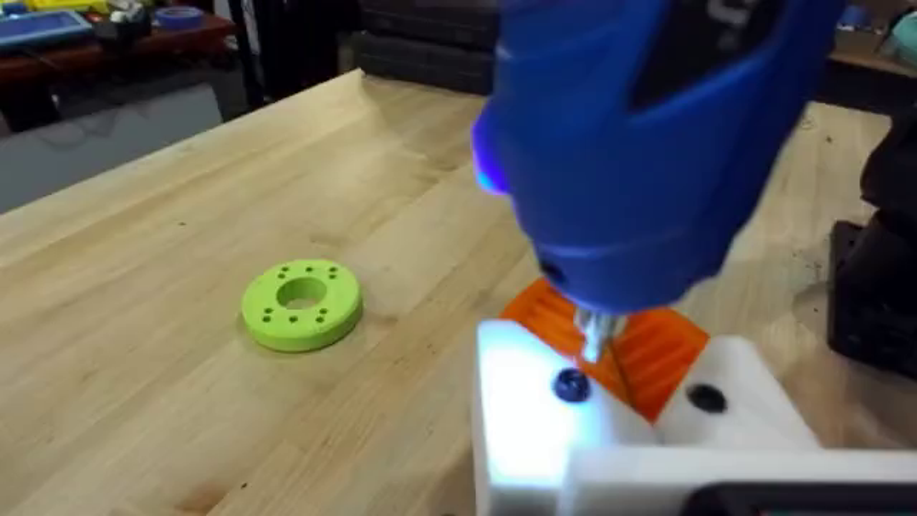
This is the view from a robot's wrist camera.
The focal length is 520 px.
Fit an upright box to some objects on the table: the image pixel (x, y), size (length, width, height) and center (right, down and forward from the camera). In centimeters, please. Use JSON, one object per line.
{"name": "green plastic ring", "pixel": [311, 304], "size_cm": [8.3, 8.2, 2.0], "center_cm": [-11.8, 3.9, 39.9]}

